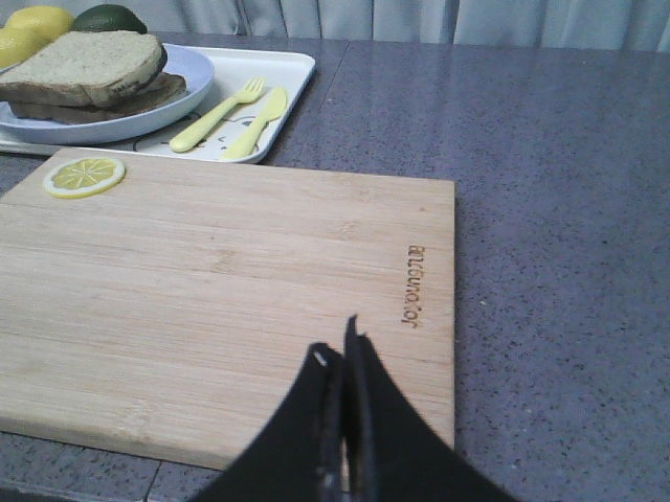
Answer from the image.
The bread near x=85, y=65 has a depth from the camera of 47.6 centimetres.
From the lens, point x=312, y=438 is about 7.6 centimetres away.
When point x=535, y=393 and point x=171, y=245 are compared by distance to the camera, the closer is point x=535, y=393.
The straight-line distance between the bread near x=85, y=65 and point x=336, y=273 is 33.3 centimetres.
